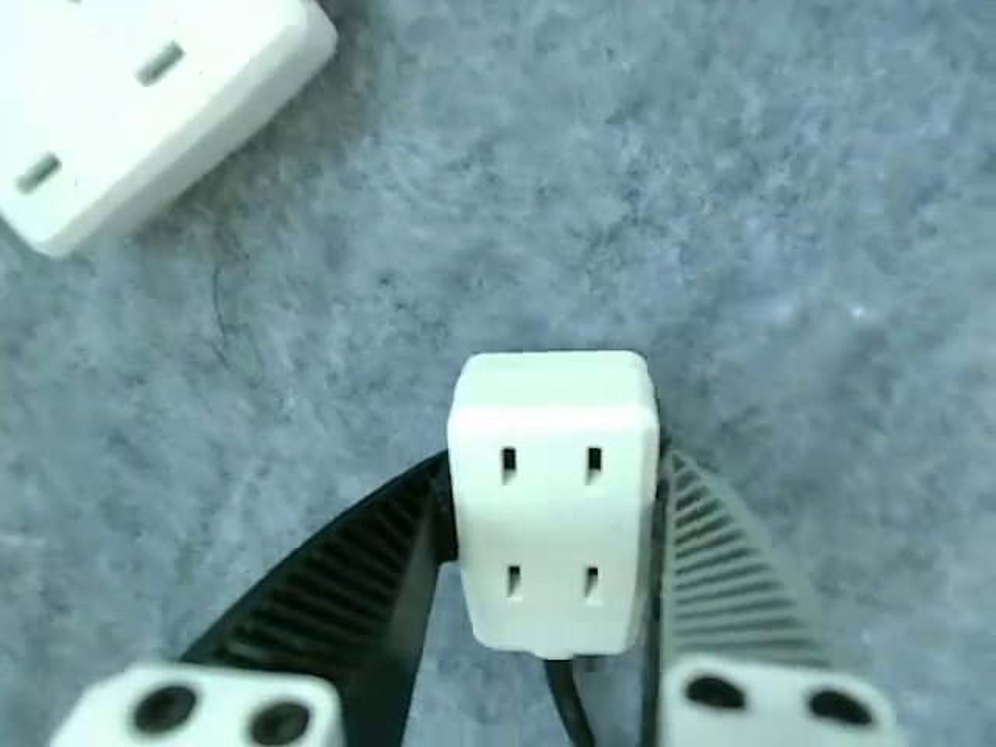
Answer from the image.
How wide do my fingers need to spread to hold the white two-prong plug near (x=554, y=431), in millimeters? No need to be exact.
31
What would a ruler say the white two-prong plug near (x=554, y=431) is, lengthwise, in millimeters? No need to be exact.
54
